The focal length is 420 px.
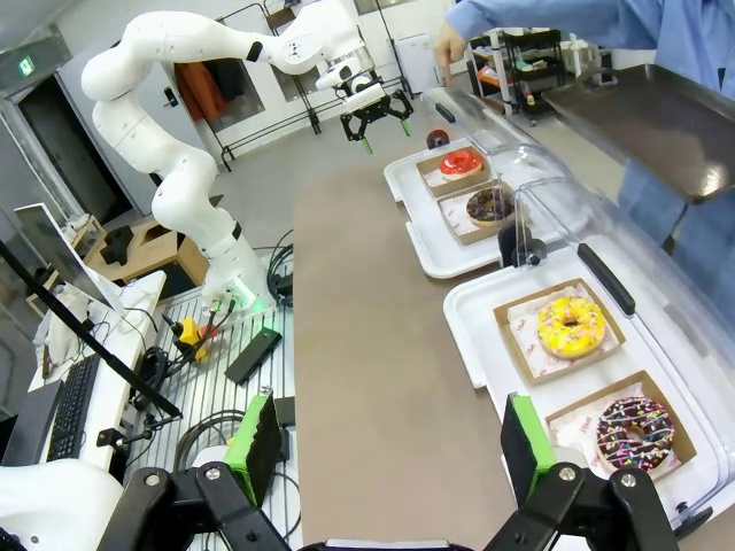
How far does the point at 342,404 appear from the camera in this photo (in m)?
0.577

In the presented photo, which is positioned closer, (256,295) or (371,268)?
(371,268)

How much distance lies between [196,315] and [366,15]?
375.3 centimetres

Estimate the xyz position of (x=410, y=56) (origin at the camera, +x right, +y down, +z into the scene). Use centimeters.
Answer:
(42.5, -227.7, 372.7)

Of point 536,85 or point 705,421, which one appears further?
point 536,85

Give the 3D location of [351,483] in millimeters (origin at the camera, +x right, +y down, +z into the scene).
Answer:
(-20, 250, 481)

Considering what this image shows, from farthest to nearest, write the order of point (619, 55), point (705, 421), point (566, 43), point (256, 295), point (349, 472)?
point (566, 43), point (619, 55), point (256, 295), point (349, 472), point (705, 421)

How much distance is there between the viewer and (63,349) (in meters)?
1.052

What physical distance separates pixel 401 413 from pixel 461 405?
8.0cm

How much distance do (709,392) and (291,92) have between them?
14.448 feet

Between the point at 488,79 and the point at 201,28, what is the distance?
10.403ft

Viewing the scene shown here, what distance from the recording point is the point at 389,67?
3.946 m

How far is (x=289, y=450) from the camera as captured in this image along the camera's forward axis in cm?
70.7

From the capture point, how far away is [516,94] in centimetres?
296.1

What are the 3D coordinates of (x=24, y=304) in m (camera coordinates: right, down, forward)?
(-2.329, 0.139, 2.131)

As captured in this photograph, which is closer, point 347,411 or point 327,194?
point 347,411

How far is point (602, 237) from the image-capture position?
45.1cm

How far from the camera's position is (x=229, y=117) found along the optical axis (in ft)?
13.303

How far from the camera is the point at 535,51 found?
271.4 cm

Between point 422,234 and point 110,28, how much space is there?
4.312m

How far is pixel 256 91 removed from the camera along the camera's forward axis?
3943 millimetres

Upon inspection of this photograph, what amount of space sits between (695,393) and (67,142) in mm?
5120

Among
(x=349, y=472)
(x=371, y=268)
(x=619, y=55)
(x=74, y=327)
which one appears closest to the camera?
(x=349, y=472)
